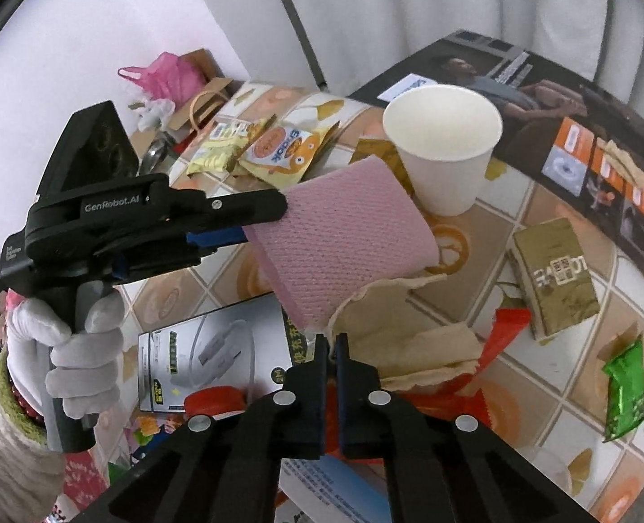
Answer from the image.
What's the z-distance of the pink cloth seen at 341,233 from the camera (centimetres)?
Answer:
15.5
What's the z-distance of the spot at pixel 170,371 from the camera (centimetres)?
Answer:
19.1
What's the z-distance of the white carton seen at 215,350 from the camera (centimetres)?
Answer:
18.3
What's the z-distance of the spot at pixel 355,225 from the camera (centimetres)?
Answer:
15.7
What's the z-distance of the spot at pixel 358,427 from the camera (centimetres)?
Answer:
6.8
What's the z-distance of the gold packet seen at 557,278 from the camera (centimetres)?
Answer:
12.9
